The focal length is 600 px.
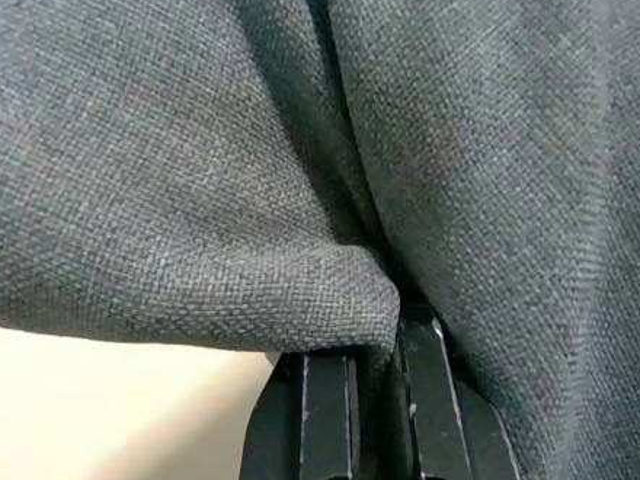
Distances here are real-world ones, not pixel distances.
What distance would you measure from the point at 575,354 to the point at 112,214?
0.062m

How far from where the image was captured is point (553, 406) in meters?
0.079

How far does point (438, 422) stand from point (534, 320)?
0.063 feet

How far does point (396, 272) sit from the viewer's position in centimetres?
8.9

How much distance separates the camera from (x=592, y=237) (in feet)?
0.260

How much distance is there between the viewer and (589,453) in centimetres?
8.8

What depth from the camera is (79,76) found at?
73 mm

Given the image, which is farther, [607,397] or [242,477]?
[607,397]

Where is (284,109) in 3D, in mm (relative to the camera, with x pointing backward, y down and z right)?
(-86, -19, -5)

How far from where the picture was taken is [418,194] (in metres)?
0.081

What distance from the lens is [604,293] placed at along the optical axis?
85 mm

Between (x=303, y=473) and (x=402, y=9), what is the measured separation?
58mm

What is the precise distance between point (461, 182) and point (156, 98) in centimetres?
4.1

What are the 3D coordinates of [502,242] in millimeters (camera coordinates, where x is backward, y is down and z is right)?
(-77, 0, 24)

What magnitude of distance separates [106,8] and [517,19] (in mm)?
54

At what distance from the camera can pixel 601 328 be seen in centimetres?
8.6

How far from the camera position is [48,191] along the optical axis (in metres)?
0.067

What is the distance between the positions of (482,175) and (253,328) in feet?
0.115

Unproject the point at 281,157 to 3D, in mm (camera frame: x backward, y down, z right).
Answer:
(-87, -12, -6)
